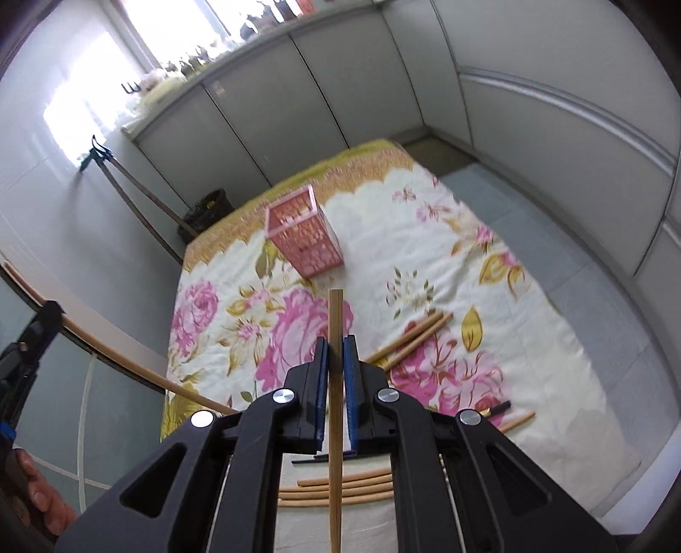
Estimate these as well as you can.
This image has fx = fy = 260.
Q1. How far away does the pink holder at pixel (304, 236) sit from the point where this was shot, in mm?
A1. 339mm

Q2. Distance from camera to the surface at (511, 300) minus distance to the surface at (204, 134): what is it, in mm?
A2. -648mm

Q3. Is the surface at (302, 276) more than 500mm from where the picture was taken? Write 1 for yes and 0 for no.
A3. 0

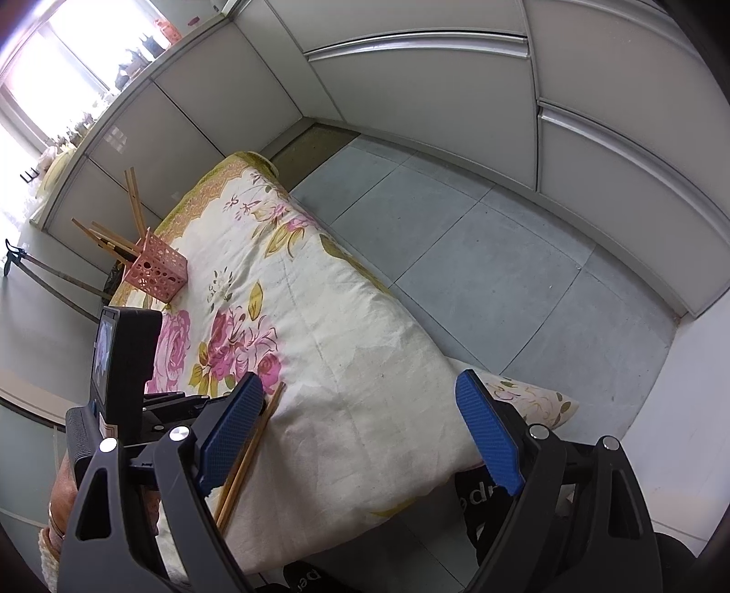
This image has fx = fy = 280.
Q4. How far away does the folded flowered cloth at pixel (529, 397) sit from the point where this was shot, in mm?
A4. 189mm

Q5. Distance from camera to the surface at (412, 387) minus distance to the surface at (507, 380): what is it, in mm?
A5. -31mm

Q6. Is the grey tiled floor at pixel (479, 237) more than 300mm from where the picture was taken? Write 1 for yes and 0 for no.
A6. 1

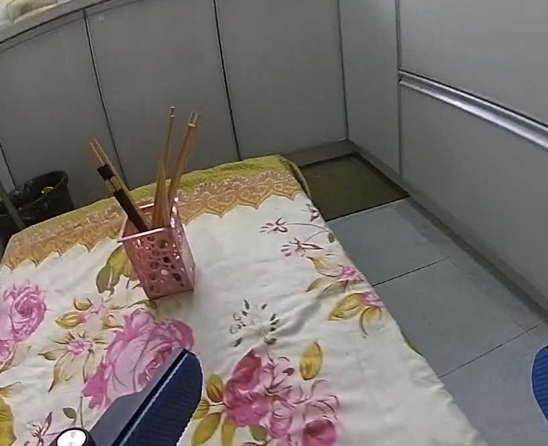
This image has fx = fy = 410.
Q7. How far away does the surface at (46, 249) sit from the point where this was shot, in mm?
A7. 685mm

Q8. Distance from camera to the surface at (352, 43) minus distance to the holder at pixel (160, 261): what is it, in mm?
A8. 707mm

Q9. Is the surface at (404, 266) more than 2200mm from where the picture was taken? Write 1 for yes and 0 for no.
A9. 0

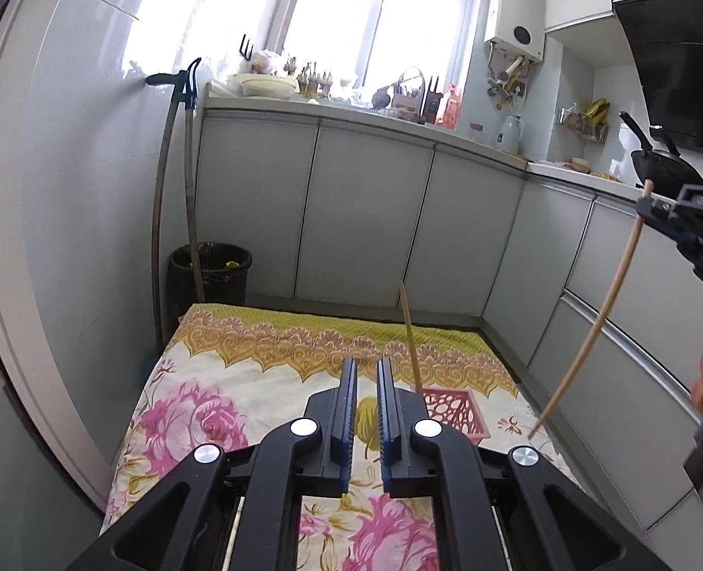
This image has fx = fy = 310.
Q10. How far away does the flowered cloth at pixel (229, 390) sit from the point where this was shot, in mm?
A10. 388mm

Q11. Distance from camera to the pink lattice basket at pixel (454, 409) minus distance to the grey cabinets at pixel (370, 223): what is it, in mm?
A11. -747mm

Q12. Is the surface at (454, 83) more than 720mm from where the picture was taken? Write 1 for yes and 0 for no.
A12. 1

